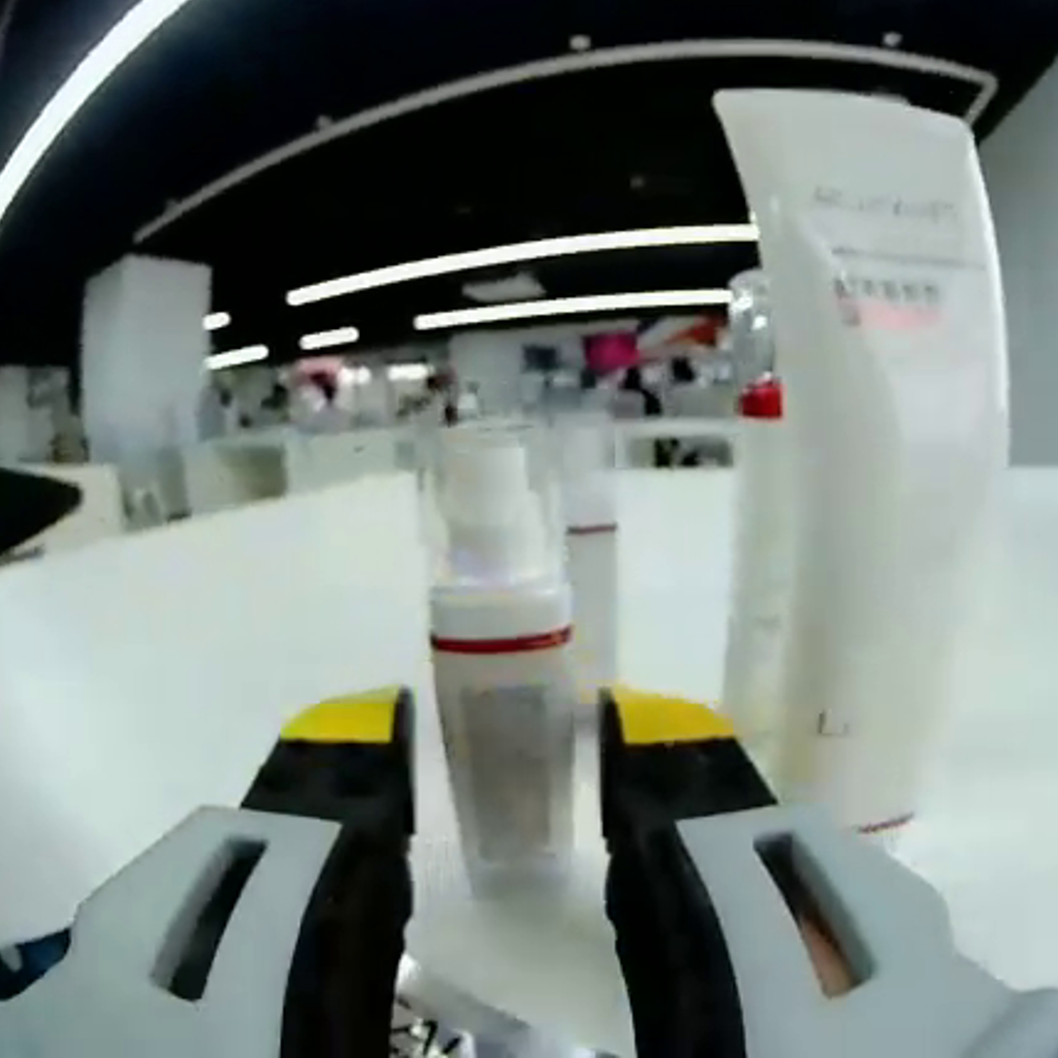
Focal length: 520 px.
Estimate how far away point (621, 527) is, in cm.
54.2
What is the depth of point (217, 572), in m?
0.420
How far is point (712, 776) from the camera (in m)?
0.070
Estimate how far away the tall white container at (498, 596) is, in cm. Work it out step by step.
Physical size ≈ 2.5 cm
Edge pixels: (434, 663), (569, 656)
Size in pixels = √((569 − 434)² + (663 − 656)²) = 135 px
Distance = focal length × physical size / size in pixels = 520 × 2.5 / 135 = 9.6 cm
